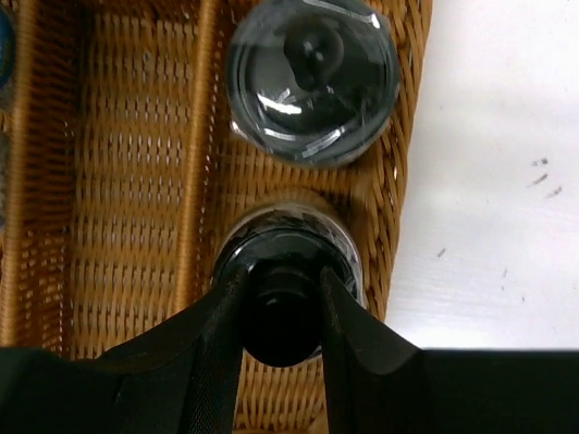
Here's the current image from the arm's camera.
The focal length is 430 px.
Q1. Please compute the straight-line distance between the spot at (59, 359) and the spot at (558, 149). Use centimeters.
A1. 30.8 cm

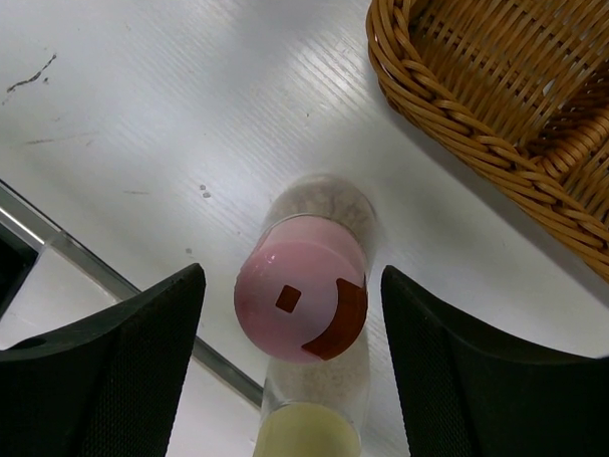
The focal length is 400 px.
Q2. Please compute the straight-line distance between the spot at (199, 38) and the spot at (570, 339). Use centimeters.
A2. 27.9 cm

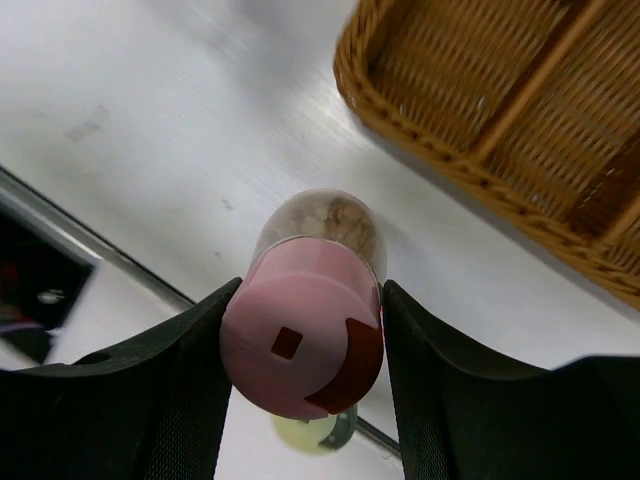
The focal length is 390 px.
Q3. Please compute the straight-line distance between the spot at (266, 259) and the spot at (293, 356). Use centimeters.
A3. 3.0 cm

